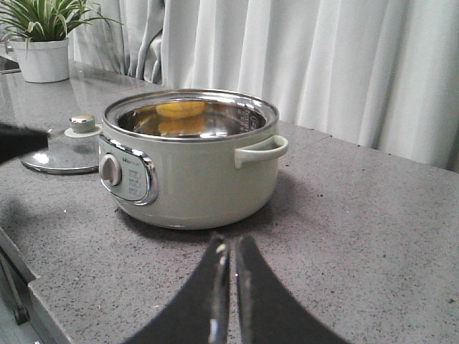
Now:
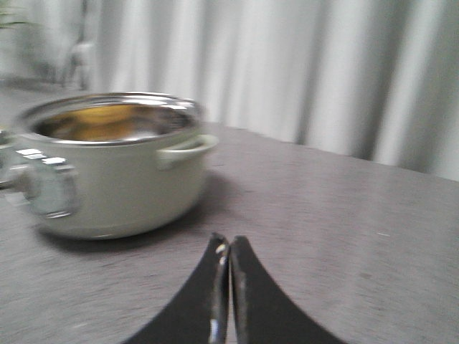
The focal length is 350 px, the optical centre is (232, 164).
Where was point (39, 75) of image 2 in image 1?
[114, 68]
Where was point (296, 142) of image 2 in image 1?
[371, 147]
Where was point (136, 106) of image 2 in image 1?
[212, 103]
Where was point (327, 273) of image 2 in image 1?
[407, 292]
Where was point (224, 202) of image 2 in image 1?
[292, 204]
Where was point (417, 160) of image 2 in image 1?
out of view
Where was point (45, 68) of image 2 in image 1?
[119, 61]
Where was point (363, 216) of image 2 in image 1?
[447, 233]
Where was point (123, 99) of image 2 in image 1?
[199, 95]
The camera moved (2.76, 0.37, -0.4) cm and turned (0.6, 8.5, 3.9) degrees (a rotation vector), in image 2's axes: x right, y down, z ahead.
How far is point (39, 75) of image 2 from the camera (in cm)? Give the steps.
Match in image 1: (114, 68)
Lens distortion: small
Without the rotation = (114, 68) rotated by (-0.6, -8.5, -3.9) degrees = (46, 76)
Shift in x = 46 − 39 = 7 px, too small to triangulate
Depth by eye ≈ 125.6 cm
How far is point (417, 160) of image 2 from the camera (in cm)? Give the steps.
Match in image 1: out of view, so can't triangulate
Depth by eye ≈ 67.0 cm
